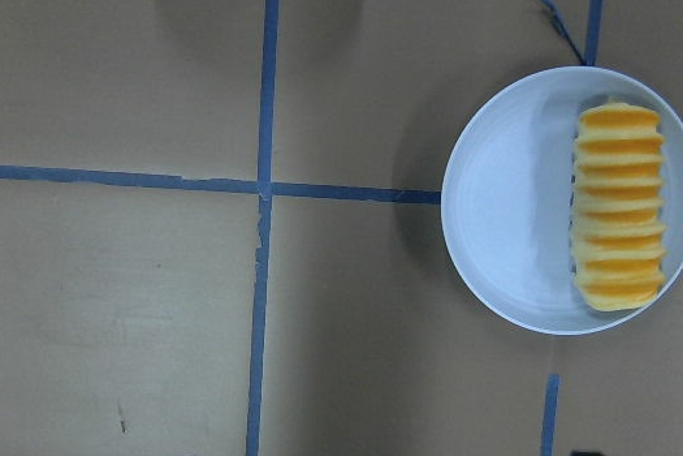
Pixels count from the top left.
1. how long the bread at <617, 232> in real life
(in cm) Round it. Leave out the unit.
15
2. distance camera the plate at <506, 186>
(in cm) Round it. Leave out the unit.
47
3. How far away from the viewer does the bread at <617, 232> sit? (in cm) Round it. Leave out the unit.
44
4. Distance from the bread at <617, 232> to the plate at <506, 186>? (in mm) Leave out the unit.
87
